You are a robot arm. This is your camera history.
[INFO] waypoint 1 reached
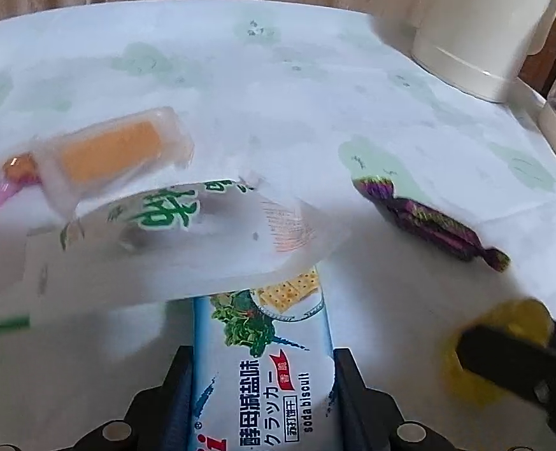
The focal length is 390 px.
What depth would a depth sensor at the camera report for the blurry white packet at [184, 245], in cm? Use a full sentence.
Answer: The blurry white packet at [184, 245] lies at roughly 11.0 cm from the camera.
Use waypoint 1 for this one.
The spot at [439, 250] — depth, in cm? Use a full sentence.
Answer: The spot at [439, 250] appears at a camera distance of 18.7 cm.
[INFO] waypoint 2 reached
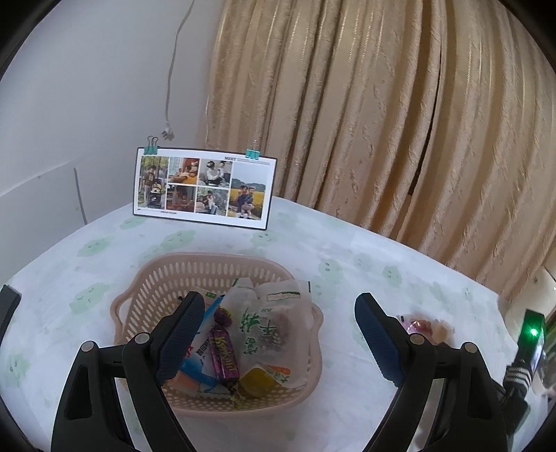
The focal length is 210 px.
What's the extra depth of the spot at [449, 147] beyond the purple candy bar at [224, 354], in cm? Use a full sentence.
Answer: The camera's distance to the spot at [449, 147] is greater than its distance to the purple candy bar at [224, 354] by 41.1 cm.
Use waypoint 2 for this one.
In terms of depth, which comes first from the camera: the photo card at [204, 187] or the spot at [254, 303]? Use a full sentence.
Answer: For the photo card at [204, 187] versus the spot at [254, 303], closer to the camera is the spot at [254, 303].
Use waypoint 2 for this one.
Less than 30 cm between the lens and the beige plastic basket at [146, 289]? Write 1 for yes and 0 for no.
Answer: 1
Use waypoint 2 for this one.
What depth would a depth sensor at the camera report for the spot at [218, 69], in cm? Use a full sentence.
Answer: The picture puts the spot at [218, 69] at a depth of 81.1 cm.
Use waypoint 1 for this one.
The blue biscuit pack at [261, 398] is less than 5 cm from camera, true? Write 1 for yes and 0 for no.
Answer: 0
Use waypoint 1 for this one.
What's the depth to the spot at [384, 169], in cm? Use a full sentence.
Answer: In camera coordinates, the spot at [384, 169] has a depth of 22.5 cm.
